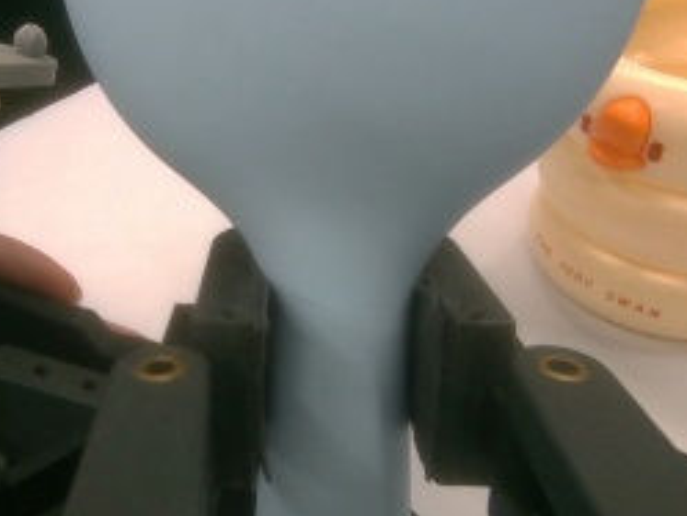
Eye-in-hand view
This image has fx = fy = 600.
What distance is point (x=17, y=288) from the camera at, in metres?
About 0.128 m.
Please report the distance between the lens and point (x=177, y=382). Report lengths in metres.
About 0.064 m.
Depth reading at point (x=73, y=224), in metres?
About 0.316 m.
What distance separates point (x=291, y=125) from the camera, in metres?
About 0.073 m.
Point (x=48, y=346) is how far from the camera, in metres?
About 0.124 m.
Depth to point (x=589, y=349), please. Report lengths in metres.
About 0.237 m.
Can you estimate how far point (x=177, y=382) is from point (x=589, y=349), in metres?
About 0.206 m.
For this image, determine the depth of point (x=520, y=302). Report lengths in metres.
About 0.256 m.
